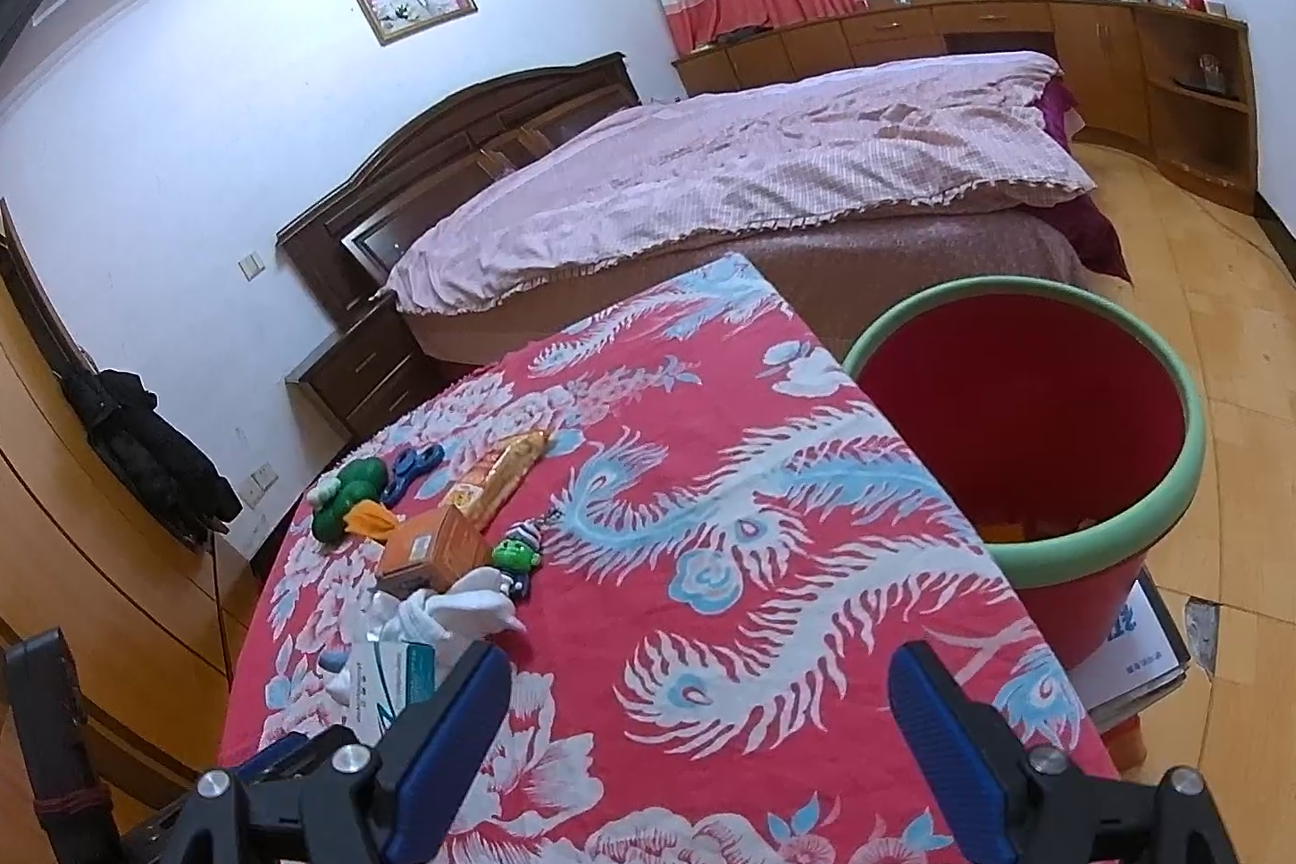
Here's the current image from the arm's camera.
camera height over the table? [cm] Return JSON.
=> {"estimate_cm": 18.5}
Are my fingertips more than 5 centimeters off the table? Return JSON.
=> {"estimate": true}
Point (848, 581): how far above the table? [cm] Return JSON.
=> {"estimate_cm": 0.0}
